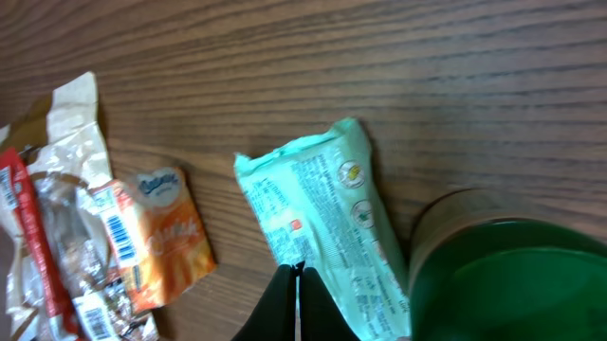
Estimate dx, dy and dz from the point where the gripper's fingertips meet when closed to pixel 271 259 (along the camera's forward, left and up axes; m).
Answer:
(0.102, 0.018, -0.023)

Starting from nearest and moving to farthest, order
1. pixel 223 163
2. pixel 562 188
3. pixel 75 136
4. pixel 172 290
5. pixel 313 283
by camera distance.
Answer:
pixel 313 283 < pixel 562 188 < pixel 172 290 < pixel 223 163 < pixel 75 136

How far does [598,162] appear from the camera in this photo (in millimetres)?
135

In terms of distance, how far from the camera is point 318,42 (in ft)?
0.567

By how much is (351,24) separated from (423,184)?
94 mm

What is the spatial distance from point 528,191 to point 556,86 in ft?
0.162

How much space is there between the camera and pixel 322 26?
17.1 centimetres

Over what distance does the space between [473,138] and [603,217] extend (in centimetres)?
6.4

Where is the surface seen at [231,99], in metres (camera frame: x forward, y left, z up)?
(0.195, 0.044, 0.044)

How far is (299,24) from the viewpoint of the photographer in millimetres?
176

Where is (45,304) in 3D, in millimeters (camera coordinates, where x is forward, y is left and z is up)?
(220, 184, -98)

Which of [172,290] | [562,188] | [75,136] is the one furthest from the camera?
[75,136]

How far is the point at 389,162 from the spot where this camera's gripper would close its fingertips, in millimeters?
94

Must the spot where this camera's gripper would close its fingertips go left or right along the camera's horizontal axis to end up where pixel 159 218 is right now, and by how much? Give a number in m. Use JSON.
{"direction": "left", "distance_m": 0.082}

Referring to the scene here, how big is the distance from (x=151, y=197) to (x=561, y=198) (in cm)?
21.1

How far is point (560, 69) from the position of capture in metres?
0.137

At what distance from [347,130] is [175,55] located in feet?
0.439

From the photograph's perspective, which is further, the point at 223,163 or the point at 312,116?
the point at 223,163

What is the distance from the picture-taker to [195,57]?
20.1 centimetres

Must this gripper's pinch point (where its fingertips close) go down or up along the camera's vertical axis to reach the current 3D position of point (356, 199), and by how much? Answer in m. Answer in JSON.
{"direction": "up", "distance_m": 0.020}

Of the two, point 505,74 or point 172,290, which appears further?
point 172,290

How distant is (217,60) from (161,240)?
116 mm

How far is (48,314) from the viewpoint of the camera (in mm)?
218

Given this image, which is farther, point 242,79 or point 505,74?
point 242,79

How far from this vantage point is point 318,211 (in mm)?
155

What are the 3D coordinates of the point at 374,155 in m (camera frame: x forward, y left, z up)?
(0.169, -0.040, 0.007)

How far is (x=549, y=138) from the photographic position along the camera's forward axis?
141mm
